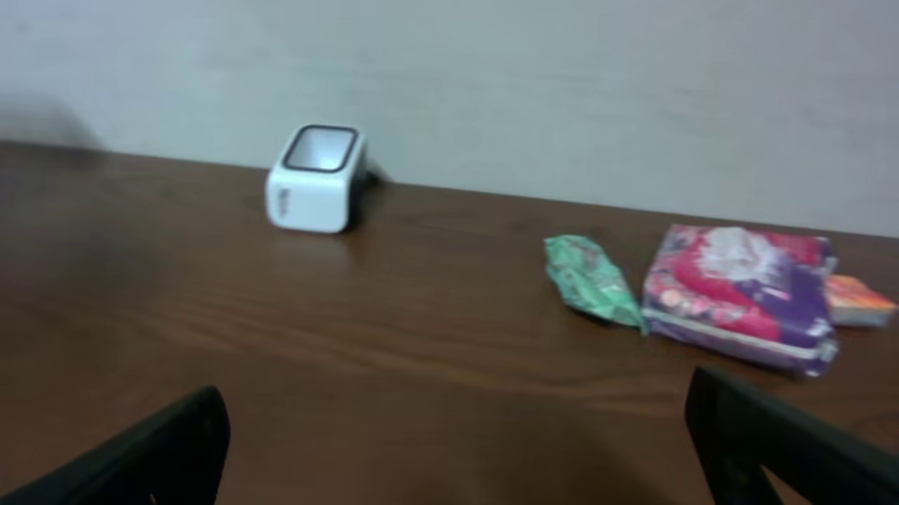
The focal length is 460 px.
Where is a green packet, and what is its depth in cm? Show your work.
Pixel: (587, 278)
Edge pixels: (567, 303), (620, 272)
Size in pixels = sqrt((620 - 567)^2 + (303 - 272)^2) = 61 px
Actual size ≈ 5.3 cm
Depth = focal length * actual size / size in pixels = 460 * 5.3 / 61 = 40.0 cm
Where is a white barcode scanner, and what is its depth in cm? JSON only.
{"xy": [316, 176], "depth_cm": 46.9}
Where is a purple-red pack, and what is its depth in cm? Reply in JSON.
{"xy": [735, 300], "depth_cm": 34.0}
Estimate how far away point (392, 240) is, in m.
0.492
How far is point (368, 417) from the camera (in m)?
0.293
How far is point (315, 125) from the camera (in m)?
0.534
